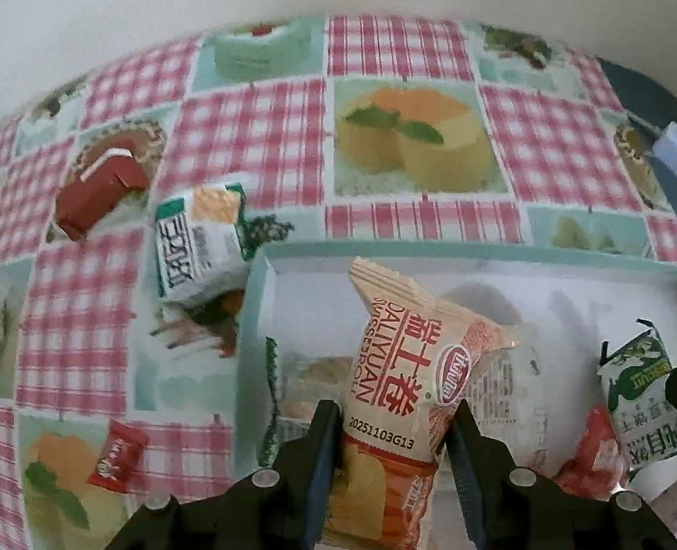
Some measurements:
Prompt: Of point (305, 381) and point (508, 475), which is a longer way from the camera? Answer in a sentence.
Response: Checking point (305, 381) against point (508, 475), the farther from the camera turns out to be point (305, 381).

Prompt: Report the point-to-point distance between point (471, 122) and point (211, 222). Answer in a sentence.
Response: Between point (471, 122) and point (211, 222), the distance is 7.7 inches.

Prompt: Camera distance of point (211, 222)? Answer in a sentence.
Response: Relative to the camera, point (211, 222) sits at a depth of 7.5 inches.

